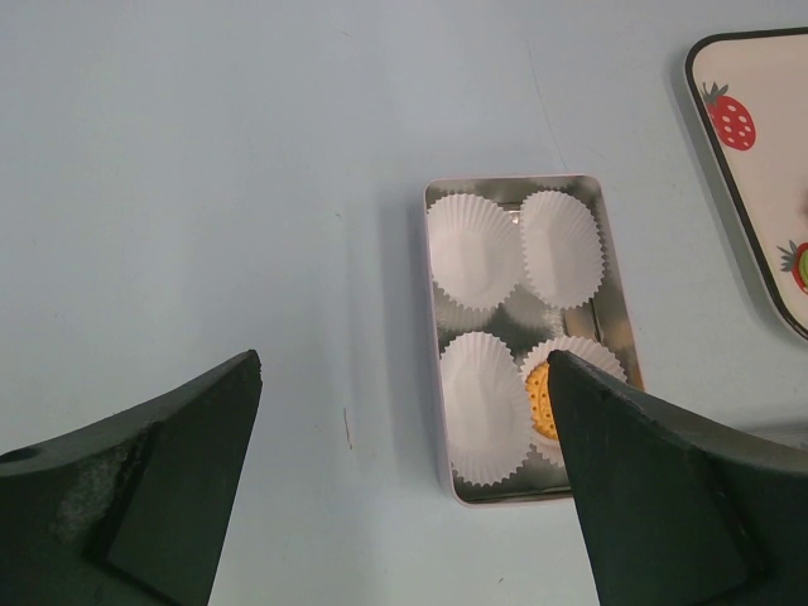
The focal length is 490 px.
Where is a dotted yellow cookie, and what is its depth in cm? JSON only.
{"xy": [537, 379], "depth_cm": 30.1}
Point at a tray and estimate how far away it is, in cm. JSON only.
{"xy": [601, 321], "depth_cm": 30.7}
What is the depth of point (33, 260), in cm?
32.2
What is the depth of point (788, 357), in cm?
32.9
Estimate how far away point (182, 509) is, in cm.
9.9
